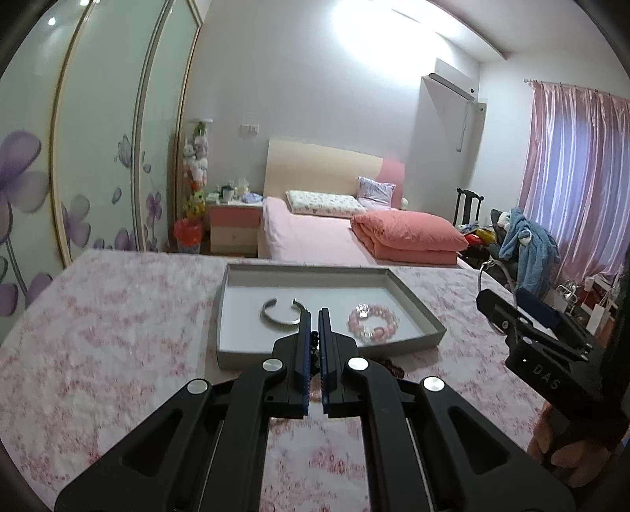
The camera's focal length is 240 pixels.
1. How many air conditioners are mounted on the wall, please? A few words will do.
One air conditioner
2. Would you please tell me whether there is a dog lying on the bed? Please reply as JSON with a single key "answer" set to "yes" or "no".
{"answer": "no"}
3. Are the camera and the shallow grey tray seen at (417, 315) more than 0.17 metres apart?
Yes.
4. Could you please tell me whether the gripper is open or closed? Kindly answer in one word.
Closed
